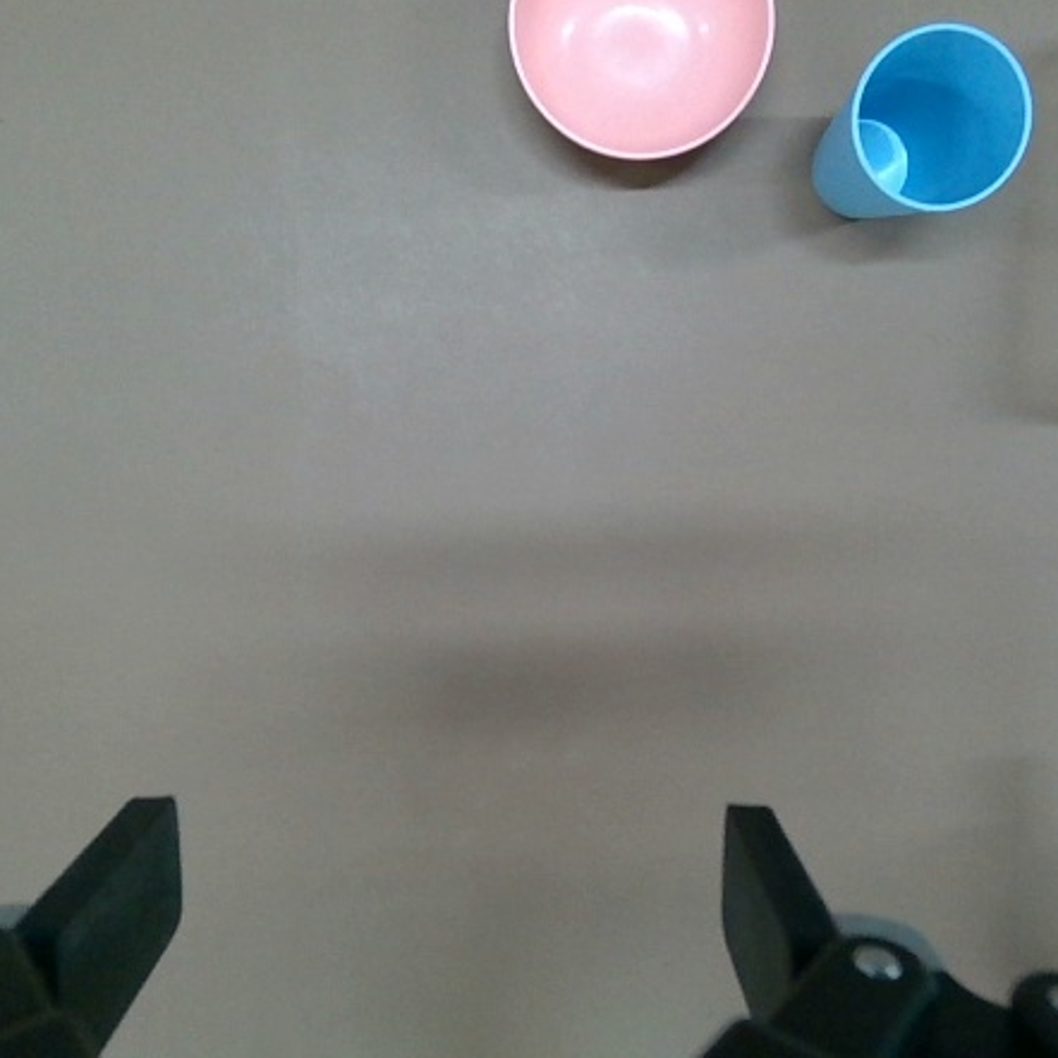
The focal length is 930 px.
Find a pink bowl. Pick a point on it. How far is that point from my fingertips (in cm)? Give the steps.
Where the fingertips would meet: at (459, 824), depth ≈ 16.4 cm
Pink bowl: at (640, 5), depth ≈ 50.4 cm
Forward = object depth - fingertip depth = 50.4 - 16.4 = 34.0 cm
Right of the fingertips ≈ 7.6 cm
Down from the fingertips ≈ -32.3 cm
Straight-line distance = √(forward² + right² + down²) = √(34.0² + 7.6² + (-32.3)²) = 47.5 cm
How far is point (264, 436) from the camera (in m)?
0.55
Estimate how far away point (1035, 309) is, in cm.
53.8
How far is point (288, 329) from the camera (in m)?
0.54
